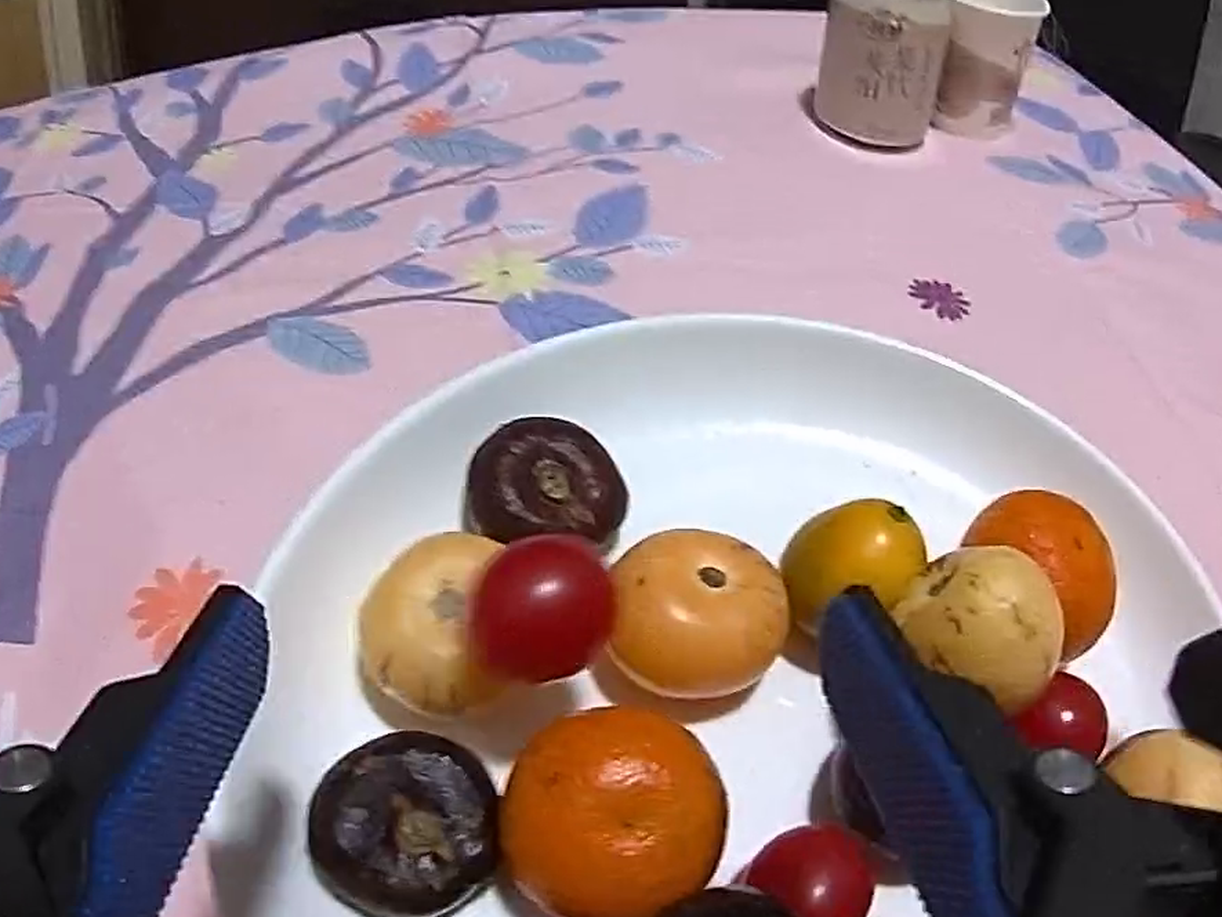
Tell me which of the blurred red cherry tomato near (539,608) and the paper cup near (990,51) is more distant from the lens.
the paper cup
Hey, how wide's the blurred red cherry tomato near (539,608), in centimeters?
2.9 centimetres
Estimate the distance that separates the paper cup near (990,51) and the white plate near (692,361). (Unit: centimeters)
28.5 centimetres
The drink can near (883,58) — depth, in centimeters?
37.1 centimetres
